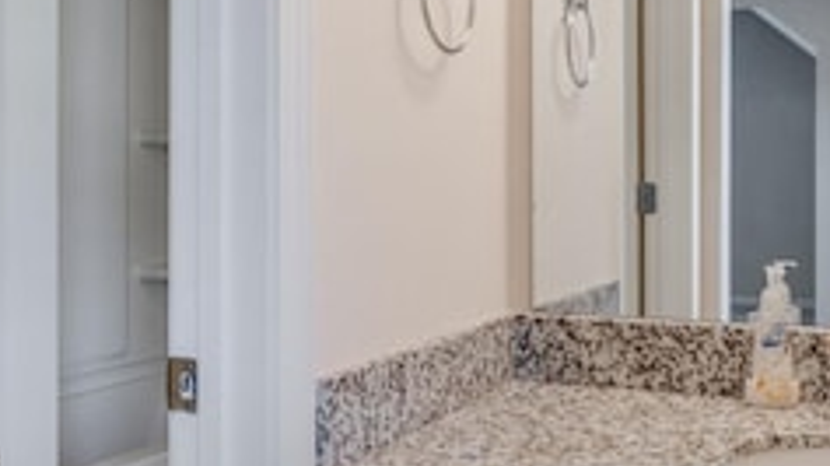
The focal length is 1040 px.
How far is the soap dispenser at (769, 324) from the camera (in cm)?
139.8
